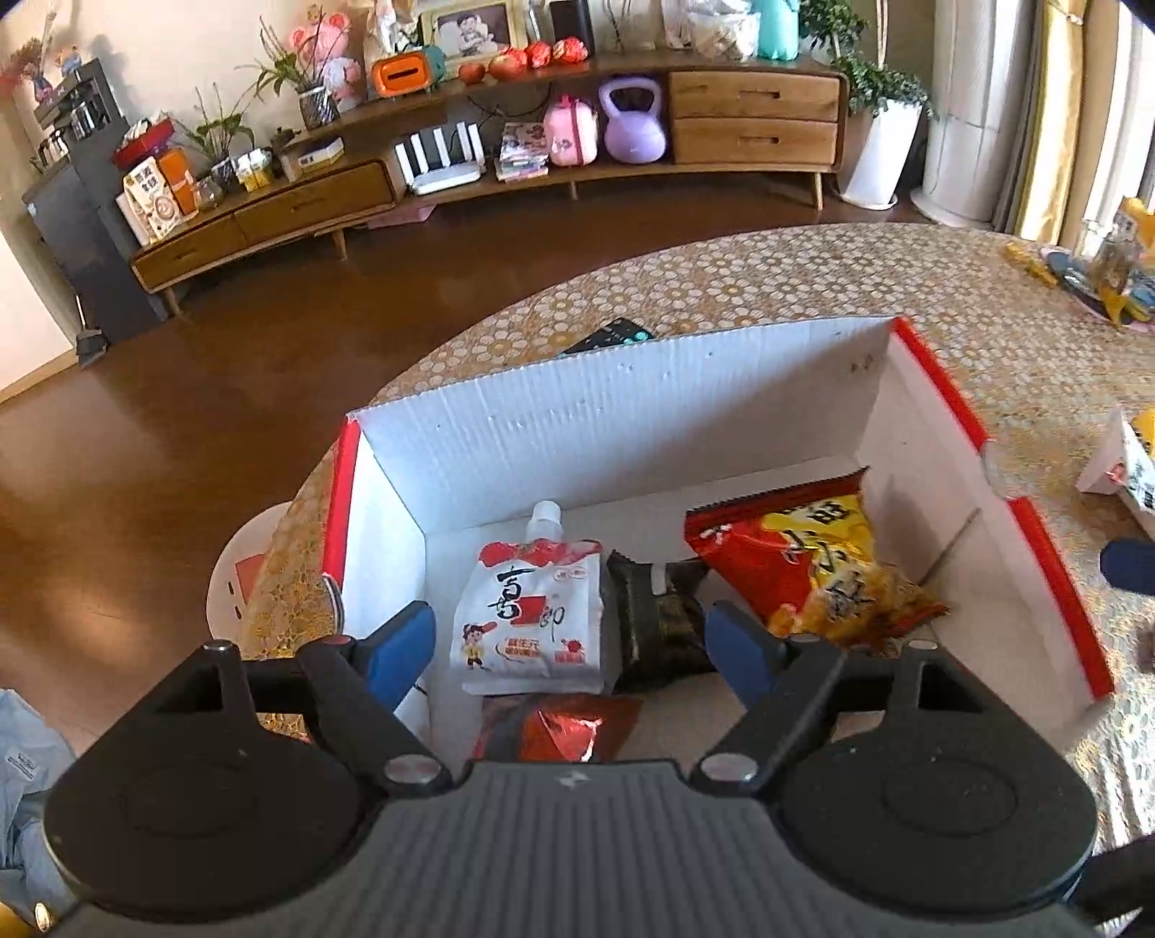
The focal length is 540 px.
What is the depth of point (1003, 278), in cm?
40.9
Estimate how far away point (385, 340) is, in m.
1.31
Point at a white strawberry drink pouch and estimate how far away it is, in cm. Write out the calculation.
Position in the image: (527, 623)
Edge pixels: (460, 599), (600, 597)
Span in the image = √((600 − 460)² + (599 − 597)²) = 140 px
Actual span ≈ 6.8 cm
Depth = focal length × actual span ÷ span in the image = 540 × 6.8 ÷ 140 = 26.2 cm
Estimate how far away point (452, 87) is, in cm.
121.9
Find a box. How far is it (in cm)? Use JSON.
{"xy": [632, 438], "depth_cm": 27.7}
